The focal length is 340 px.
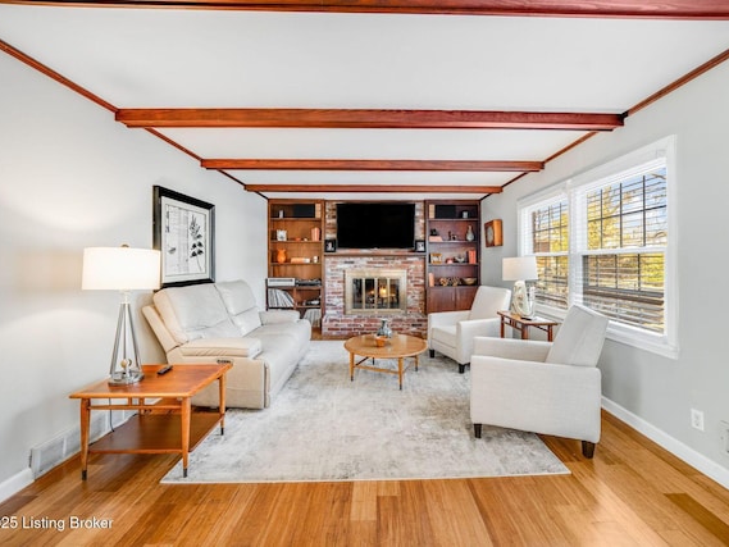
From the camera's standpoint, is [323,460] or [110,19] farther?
[323,460]

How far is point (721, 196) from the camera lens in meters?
1.81

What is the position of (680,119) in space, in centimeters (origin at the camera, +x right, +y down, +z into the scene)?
(203, -98, 206)

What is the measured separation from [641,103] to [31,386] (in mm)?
4343

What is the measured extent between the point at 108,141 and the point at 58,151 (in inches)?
17.3

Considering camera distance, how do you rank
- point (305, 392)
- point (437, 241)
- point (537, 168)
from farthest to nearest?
point (437, 241), point (537, 168), point (305, 392)

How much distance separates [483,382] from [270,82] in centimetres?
242

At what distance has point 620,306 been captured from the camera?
2.67m

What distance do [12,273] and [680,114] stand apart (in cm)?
407

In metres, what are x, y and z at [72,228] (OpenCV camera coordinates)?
(-1.90, -0.29, 2.30)

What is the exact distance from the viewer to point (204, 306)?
3.31 m

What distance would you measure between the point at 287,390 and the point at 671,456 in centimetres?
297

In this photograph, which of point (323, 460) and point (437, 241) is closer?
point (323, 460)

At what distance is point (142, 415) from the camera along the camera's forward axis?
2.58m

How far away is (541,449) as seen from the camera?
218 cm

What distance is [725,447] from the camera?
179 cm

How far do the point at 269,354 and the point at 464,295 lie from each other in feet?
13.2

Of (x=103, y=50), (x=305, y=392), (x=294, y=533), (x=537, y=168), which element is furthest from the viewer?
(x=537, y=168)

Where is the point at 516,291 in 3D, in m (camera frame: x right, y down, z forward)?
(1.66, 0.19, 3.58)

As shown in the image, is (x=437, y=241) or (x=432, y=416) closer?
(x=432, y=416)

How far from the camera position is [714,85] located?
6.02 feet

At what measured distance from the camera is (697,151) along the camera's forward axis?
1.95 m

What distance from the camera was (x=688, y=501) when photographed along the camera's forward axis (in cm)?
168
